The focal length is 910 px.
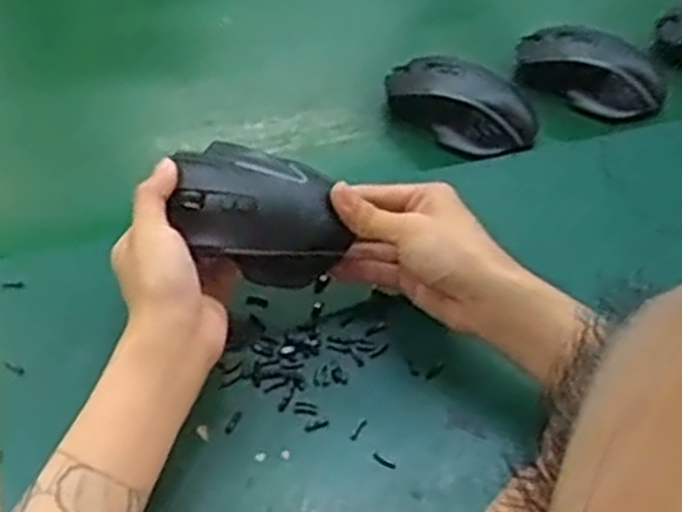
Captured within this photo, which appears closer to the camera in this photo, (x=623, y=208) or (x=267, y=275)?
(x=267, y=275)

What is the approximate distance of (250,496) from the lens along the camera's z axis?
0.474 metres

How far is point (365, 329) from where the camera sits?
1.798 ft

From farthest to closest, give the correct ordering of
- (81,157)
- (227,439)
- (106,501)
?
(81,157), (227,439), (106,501)

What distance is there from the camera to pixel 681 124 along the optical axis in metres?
0.682

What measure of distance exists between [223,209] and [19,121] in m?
0.288

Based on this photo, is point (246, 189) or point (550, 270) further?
point (550, 270)

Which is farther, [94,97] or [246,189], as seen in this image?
[94,97]

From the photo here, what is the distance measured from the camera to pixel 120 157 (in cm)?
69.6

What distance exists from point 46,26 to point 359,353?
46.3 centimetres

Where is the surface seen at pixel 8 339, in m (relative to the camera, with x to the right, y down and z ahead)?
(-0.196, 0.049, 0.530)

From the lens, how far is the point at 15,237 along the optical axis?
2.016 ft

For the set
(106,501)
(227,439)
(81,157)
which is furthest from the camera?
(81,157)

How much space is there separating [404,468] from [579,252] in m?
0.322

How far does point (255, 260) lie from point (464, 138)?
215mm

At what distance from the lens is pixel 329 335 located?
0.546m

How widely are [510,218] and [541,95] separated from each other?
96 mm

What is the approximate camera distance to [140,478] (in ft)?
1.423

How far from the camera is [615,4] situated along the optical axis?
80.9cm

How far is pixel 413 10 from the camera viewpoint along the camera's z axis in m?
0.808

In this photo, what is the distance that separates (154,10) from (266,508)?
493 millimetres

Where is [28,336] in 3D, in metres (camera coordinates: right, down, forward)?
(-0.183, 0.047, 0.528)

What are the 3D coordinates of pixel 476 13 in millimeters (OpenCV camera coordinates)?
(119, -213, 798)
